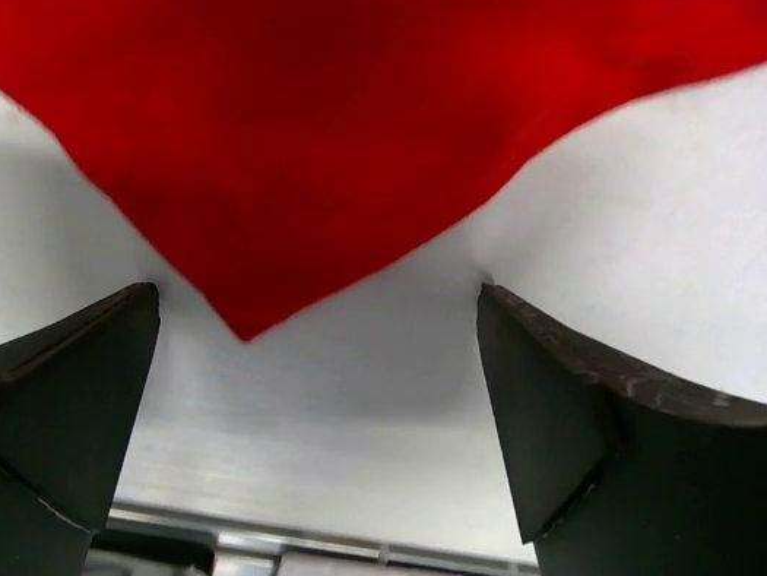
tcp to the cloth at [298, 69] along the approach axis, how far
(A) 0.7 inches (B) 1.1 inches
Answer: A
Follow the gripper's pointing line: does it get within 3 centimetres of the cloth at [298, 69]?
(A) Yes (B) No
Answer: B
